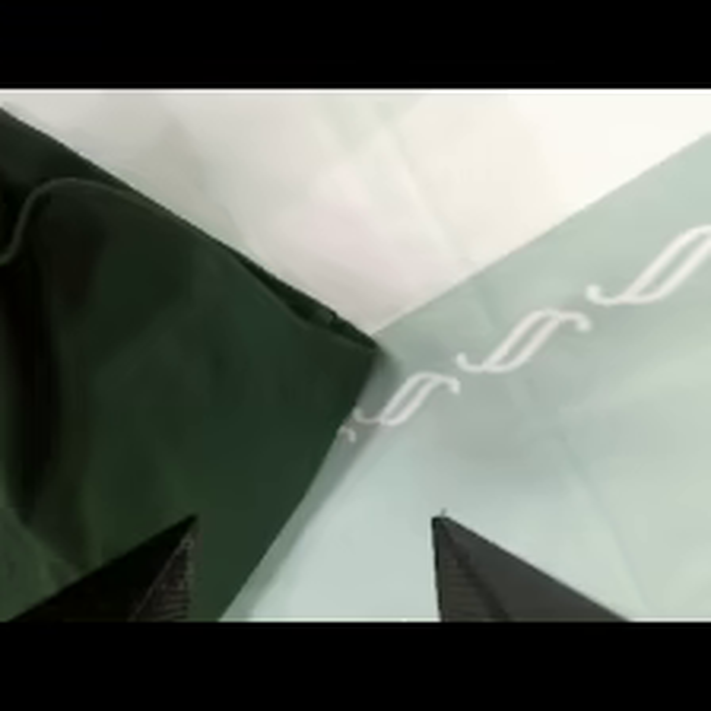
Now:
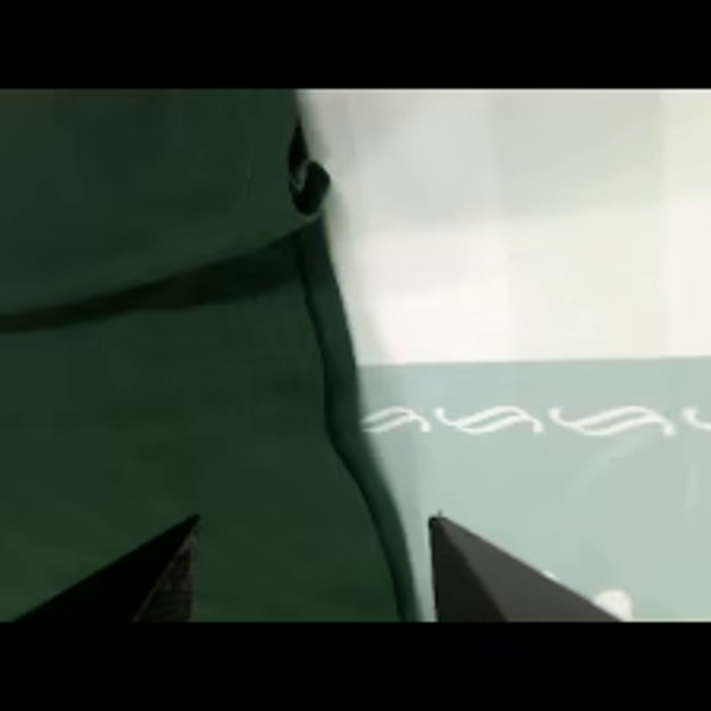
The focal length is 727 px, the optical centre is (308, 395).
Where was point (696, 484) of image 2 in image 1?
[435, 479]
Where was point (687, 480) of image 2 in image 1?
[427, 478]
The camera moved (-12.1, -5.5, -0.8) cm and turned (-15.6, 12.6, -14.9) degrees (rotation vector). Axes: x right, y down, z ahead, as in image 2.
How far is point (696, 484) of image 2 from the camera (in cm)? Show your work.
Match in image 1: (435, 479)
Lens distortion: small
With the camera's turn undone = (435, 479) rotated by (15.6, -12.6, 14.9) degrees = (275, 290)
Parallax in x = 275 − 696 = -421 px
Pixels from centre = 275 − 308 = -33 px
Depth = (focal length × move right − pixels from centre × move ahead) ÷ parallax = (727 × (-12.1) − (-33) × (-0.8)) ÷ (-421) = (-8796.7 − 26.4) ÷ (-421) = -8823.1 ÷ (-421) = 21.0 cm
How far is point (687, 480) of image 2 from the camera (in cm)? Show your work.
Match in image 1: (427, 478)
Lens distortion: small
With the camera's turn undone = (427, 478) rotated by (15.6, -12.6, 14.9) degrees = (268, 287)
Parallax in x = 268 − 687 = -419 px
Pixels from centre = 268 − 308 = -40 px
Depth = (focal length × move right − pixels from centre × move ahead) ÷ parallax = (727 × (-12.1) − (-40) × (-0.8)) ÷ (-419) = (-8796.7 − 32) ÷ (-419) = -8828.7 ÷ (-419) = 21.1 cm
